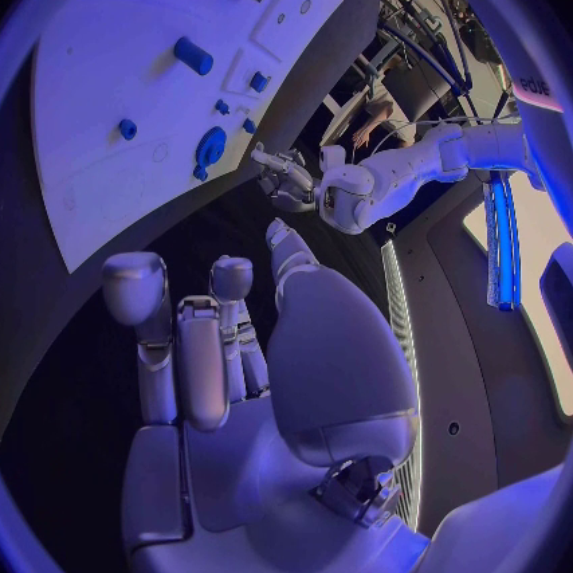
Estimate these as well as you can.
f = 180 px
Does the camera see point [389, 266] at a greater distance than point [431, 349]?
Answer:
Yes.
What's the depth to point [420, 317]? In m, please.
Answer:
1.49 m.
Which has the lower depth value, point [254, 120] or point [391, 242]?
Answer:
Point [254, 120].
